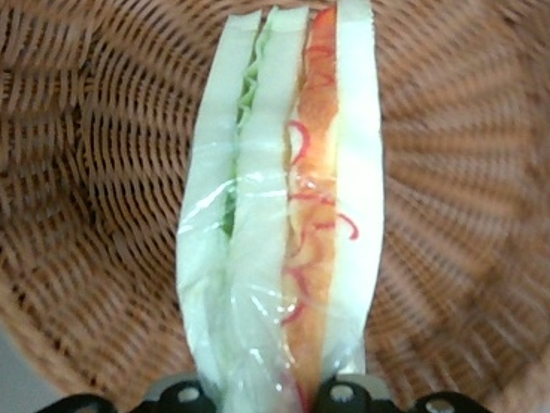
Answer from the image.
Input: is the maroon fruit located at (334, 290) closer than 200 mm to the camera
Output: I can't spot any maroon fruit.
Input: Point to a sandwich.
Output: (282, 228)
Input: Find the reddish-brown wicker basket. Give the pixel, then the depth in millimetres.
Output: (511, 94), 253 mm
Input: I want to know how far the surface at (361, 6) is from the camera. Use millimetres. Tell me briefly.
Output: About 156 mm.
Input: Of the surface at (286, 330) and the surface at (152, 26), is the latter farther from the camera?
Output: Yes
